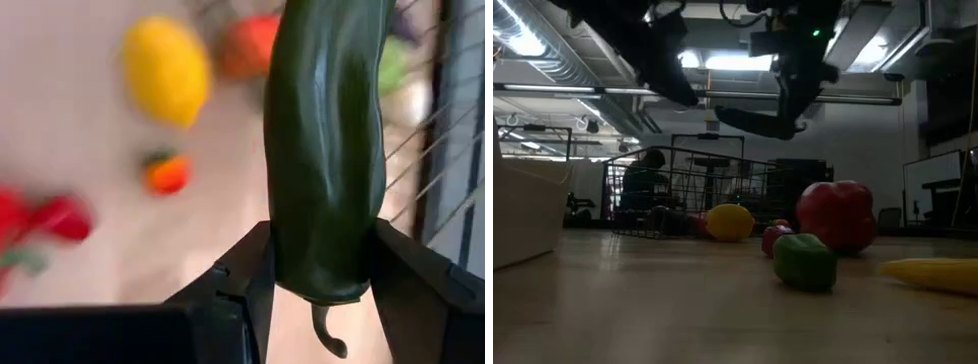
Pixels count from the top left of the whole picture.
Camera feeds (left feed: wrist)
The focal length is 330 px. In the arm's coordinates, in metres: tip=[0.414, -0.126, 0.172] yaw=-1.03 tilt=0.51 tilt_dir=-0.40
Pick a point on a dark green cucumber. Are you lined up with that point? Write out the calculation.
Dark green cucumber: at (326, 134)
Spot straight below the gripper: (317, 239)
Offset right in the image ≈ -0.006 m, ignoring height (the point only appears right of the landing spot because of the viewpoint)
Offset up in the image ≈ 0.033 m
Image right, in the arm's axes = (cos(yaw), sin(yaw)) = (cos(-1.03), sin(-1.03)) = (0.515, -0.857)
Image up, in the arm's axes = (-sin(yaw), cos(yaw)) = (0.857, 0.515)
Move = offset right × image right + offset up × image up = -0.006 × (0.515, -0.857) + 0.033 × (0.857, 0.515) = (0.025, 0.022) m
Target = tip + move = (0.414, -0.126) + (0.025, 0.022) = (0.439, -0.104) m
Length of the move = √(0.025² + 0.022²) = 0.033 m
Lined up (within 0.02 m)? 0.033 ≥ 0.02, so no
